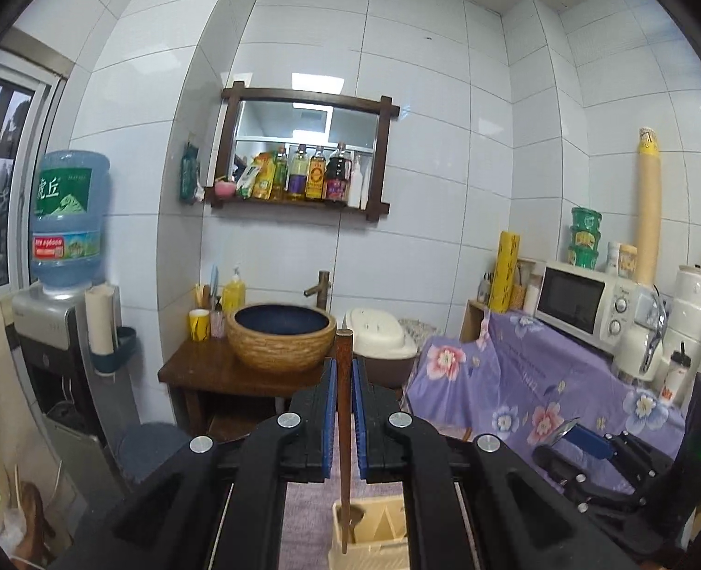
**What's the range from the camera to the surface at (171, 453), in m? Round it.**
About 0.66 metres from the camera.

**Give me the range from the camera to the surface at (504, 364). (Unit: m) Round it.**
1.00 metres, roughly.

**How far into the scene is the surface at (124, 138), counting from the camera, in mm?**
It's about 597 millimetres away.

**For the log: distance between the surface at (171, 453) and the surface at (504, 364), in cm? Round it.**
It comes to 127 centimetres.

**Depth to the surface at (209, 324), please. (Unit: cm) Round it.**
The depth is 102 centimetres.

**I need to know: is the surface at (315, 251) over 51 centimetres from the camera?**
yes

